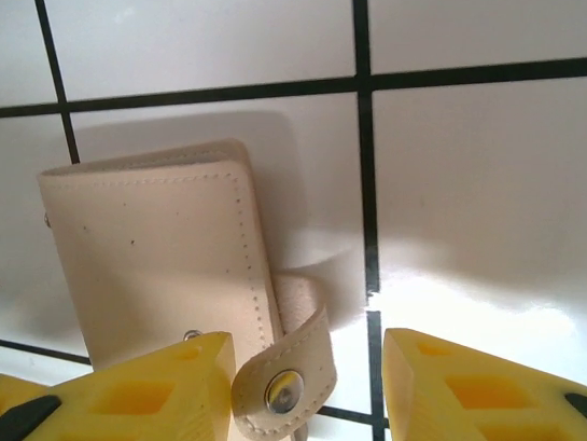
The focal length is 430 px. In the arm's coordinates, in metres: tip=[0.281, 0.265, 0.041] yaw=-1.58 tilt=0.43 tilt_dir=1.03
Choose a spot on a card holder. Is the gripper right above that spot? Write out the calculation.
Card holder: pixel (161, 245)
Going straight down, the gripper lands at: (323, 328)
Error right in the picture ≈ -0.047 m
Error up in the picture ≈ 0.016 m
Picture right, in the arm's axes = (cos(yaw), sin(yaw)) = (cos(-1.58), sin(-1.58)) = (-0.009, -1.000)
Picture up, in the arm's axes = (-sin(yaw), cos(yaw)) = (1.000, -0.009)
Move = error right × picture right + error up × picture up = -0.047 × (-0.009, -1.000) + 0.016 × (1.000, -0.009) = (0.016, 0.047) m
Goal = tip + move = (0.281, 0.265) + (0.016, 0.047) = (0.297, 0.312) m
Distance to move = √(0.016² + 0.047²) = 0.050 m
Lined up (within 0.02 m)? 0.050 ≥ 0.02, so no
